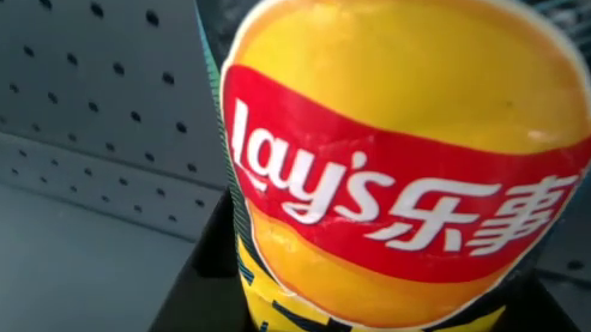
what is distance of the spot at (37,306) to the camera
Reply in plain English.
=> Looking through the camera, the spot at (37,306) is about 10.1 inches away.
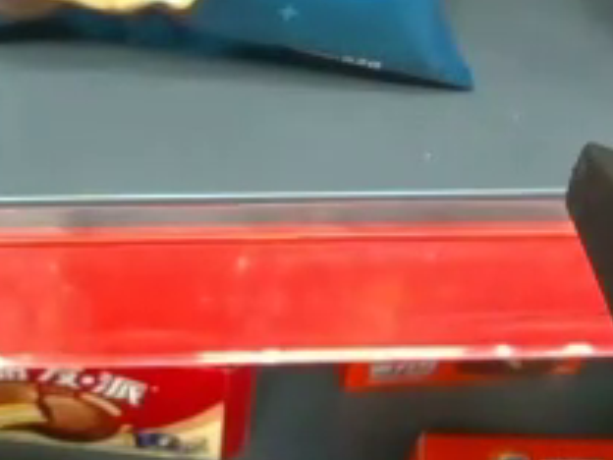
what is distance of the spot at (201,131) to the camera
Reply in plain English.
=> Looking through the camera, the spot at (201,131) is about 11.1 inches away.
